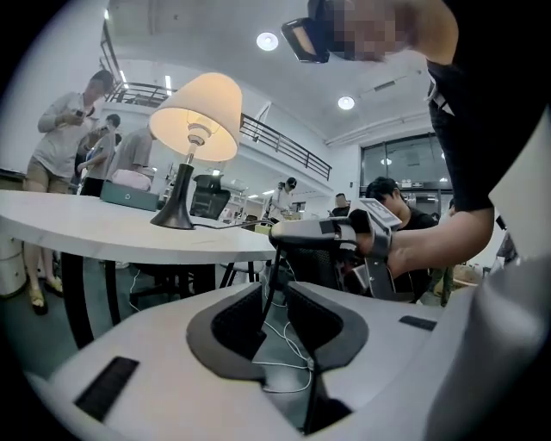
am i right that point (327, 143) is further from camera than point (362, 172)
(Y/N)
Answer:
Y
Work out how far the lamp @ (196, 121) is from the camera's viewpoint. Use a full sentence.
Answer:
The depth at the lamp @ (196, 121) is 0.21 m.
